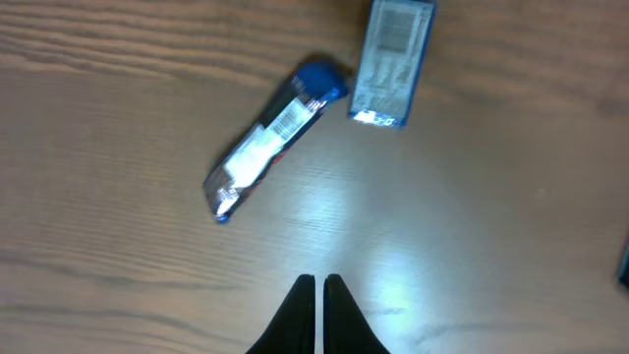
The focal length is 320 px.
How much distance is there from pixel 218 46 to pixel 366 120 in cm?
12.1

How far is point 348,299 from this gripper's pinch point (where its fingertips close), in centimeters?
2.3

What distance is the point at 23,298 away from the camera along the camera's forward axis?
336mm

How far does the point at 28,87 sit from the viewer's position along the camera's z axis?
26.0 cm

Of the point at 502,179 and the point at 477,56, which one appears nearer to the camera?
the point at 477,56

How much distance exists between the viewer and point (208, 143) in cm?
25.5

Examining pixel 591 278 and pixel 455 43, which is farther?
pixel 591 278

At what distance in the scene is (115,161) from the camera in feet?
0.888

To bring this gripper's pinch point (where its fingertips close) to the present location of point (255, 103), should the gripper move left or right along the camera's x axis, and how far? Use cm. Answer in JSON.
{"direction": "left", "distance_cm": 4.6}

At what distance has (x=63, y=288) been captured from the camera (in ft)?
1.064

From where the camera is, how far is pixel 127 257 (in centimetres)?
30.1

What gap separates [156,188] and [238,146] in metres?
0.099

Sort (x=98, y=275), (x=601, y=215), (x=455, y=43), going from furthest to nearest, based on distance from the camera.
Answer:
(x=98, y=275) > (x=601, y=215) > (x=455, y=43)

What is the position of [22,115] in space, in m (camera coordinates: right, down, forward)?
(-0.252, -0.053, 0.269)

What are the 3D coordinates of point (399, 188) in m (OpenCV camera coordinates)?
(0.063, 0.008, 0.247)

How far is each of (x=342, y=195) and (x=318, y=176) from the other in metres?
0.024

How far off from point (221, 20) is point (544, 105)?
0.761 feet

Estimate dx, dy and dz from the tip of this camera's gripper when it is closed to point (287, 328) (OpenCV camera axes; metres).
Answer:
(-0.005, -0.004, -0.033)

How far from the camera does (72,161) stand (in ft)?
0.907

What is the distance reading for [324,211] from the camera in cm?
26.0

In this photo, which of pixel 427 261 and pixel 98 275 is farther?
pixel 98 275

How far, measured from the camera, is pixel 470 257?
0.842ft

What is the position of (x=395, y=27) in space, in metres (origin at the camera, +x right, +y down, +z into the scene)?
(0.047, -0.091, 0.192)

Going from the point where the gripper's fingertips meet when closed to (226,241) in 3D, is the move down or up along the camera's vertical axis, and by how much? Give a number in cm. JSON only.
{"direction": "down", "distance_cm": 2.3}

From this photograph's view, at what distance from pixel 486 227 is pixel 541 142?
0.241 feet

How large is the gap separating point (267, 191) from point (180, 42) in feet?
0.423

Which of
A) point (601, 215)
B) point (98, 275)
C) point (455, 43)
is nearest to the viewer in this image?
point (455, 43)
